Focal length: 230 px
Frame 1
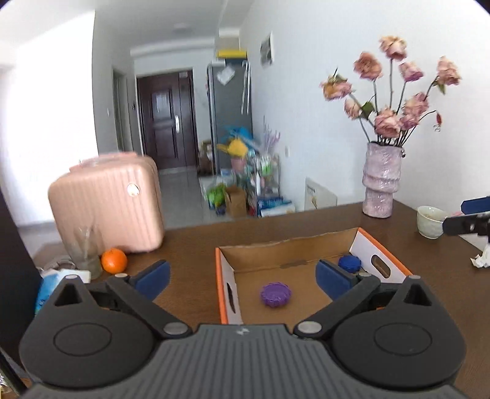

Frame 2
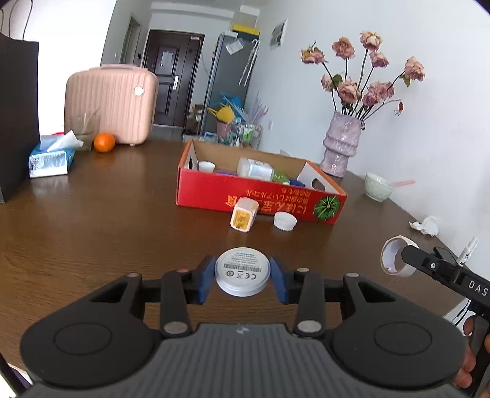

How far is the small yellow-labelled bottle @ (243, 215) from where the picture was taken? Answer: 356 mm
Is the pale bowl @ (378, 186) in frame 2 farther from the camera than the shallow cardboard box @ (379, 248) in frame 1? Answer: yes
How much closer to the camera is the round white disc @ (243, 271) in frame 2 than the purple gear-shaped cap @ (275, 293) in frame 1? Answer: 256 mm
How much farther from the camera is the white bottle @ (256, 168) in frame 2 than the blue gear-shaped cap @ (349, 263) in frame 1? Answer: 99 mm
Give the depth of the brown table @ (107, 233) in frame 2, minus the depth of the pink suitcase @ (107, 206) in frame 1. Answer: -192 mm
